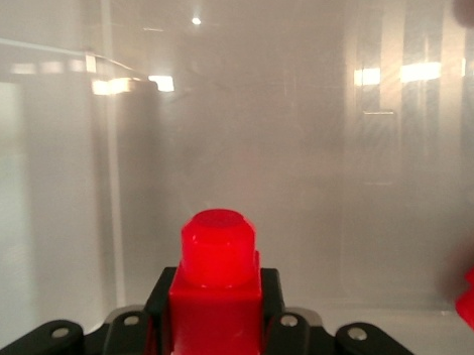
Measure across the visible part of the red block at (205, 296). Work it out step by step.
Actual size ≈ 3.0 cm
Edge pixels: (169, 296), (261, 296)
Size in pixels = 261 − 169 = 92 px
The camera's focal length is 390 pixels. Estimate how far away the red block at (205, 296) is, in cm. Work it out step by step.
Depth = focal length × actual size ÷ size in pixels = 390 × 3.0 ÷ 92 = 12.7 cm
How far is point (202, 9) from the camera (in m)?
0.244
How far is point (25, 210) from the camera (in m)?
0.273
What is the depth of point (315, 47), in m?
0.243
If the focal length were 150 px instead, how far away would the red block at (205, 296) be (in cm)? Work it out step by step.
Depth = focal length × actual size ÷ size in pixels = 150 × 3.0 ÷ 92 = 4.9 cm
